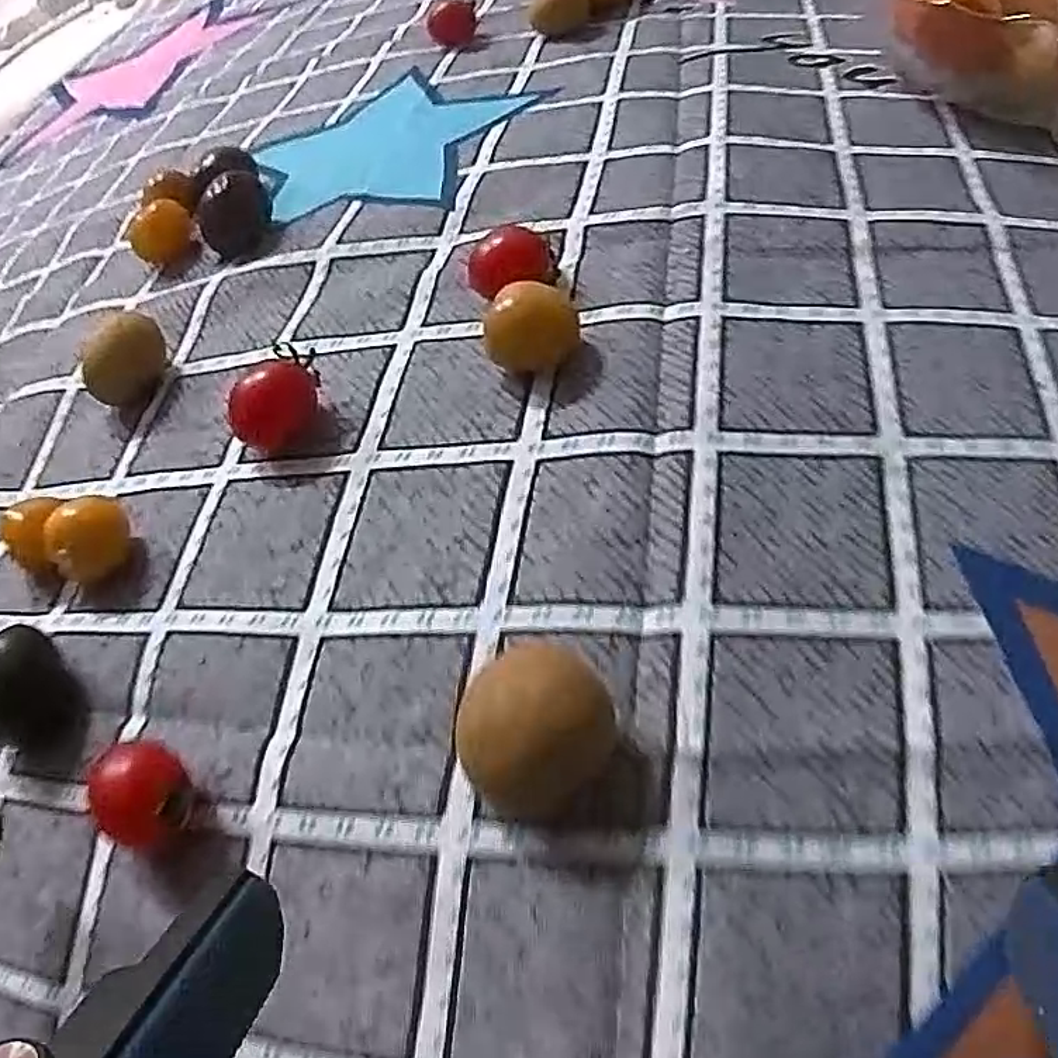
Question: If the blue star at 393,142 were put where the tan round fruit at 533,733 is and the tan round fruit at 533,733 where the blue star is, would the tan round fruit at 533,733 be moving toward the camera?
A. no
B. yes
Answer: A.

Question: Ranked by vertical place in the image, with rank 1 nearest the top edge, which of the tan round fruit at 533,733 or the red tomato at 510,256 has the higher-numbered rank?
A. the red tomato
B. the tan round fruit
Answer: B.

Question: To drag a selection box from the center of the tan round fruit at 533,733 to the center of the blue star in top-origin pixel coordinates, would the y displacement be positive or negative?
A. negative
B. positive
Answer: A.

